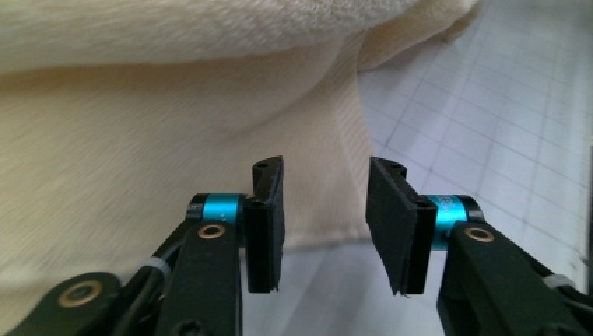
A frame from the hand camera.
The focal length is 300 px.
**Depth reading at the surface at [327, 241], in metres? Use a full sentence.**
Along the camera's viewing axis, the surface at [327, 241] is 0.123 m out.

**Tell me how far into the scene the surface at [458, 319] sits, measured from the camera. I need it in metres. Use a full sentence.**
The scene depth at the surface at [458, 319] is 0.070 m.

**Can you tell if the surface at [325, 277] is closer to the camera than the surface at [267, 69]? (Y/N)**
Y.

**Between the surface at [267, 69] and the surface at [325, 277], what's the distance, in metres? Use a full sentence.**
distance from the surface at [267, 69] to the surface at [325, 277] is roughly 0.105 m

**What's the difference between how far the surface at [562, 182] is and how far the surface at [251, 160] is from the camera, in metres? Use a full sentence.**
The surface at [562, 182] sits deeper in the scene than the surface at [251, 160], by 0.020 m.

